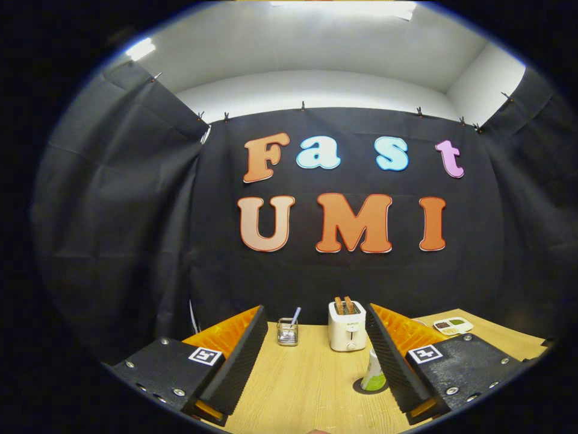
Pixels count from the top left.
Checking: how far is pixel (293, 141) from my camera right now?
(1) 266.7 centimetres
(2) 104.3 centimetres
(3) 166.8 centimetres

(2) 104.3 centimetres

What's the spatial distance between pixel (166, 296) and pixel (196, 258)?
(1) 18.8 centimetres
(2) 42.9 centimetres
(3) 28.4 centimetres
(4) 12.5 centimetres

(3) 28.4 centimetres

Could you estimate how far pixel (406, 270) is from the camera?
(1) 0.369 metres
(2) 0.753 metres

(2) 0.753 metres

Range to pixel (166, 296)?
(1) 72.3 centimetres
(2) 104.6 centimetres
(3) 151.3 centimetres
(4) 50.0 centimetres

(1) 72.3 centimetres

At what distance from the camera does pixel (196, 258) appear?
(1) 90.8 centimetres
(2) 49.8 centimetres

(1) 90.8 centimetres

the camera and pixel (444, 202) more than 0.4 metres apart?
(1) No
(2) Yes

(2) Yes

